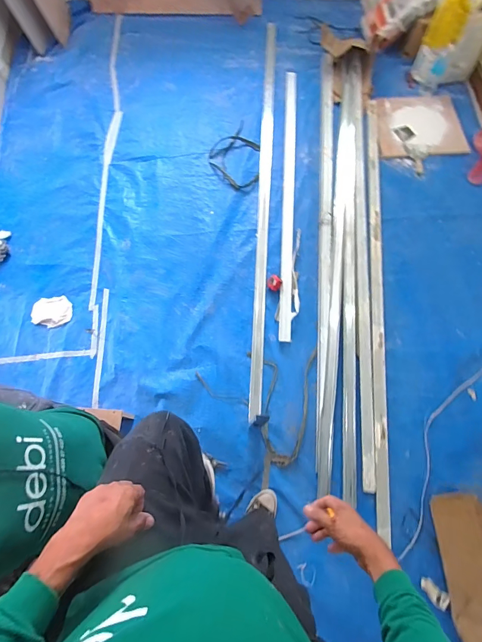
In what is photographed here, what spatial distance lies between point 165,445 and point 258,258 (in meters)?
1.084

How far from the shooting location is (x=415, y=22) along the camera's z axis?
1896mm

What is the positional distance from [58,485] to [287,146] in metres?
1.806

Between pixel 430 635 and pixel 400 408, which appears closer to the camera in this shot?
pixel 430 635

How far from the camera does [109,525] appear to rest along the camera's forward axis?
17.90 inches

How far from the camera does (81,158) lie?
170.9cm

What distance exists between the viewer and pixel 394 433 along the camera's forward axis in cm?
137.2

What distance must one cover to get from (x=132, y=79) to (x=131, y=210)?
0.820m

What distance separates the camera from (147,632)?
27.5cm

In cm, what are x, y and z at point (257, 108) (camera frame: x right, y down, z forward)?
(9.3, -116.8, 185.8)

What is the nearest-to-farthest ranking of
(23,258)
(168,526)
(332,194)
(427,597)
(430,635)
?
(430,635) → (168,526) → (427,597) → (23,258) → (332,194)

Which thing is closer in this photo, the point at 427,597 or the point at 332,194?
the point at 427,597

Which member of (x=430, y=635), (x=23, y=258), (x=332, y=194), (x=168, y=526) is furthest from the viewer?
(x=332, y=194)

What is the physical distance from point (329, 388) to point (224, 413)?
0.452 meters

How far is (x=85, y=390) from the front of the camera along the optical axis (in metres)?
1.427

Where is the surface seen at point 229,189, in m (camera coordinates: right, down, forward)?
(-0.056, -0.672, 1.732)

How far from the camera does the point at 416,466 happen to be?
1.339m

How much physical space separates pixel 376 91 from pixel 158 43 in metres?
1.319

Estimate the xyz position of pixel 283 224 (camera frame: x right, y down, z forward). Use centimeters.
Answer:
(20.8, -47.1, 165.7)

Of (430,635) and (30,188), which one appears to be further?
(30,188)

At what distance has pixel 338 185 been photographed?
1747 millimetres

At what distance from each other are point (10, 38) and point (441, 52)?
2.273m

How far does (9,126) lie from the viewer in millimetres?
1732
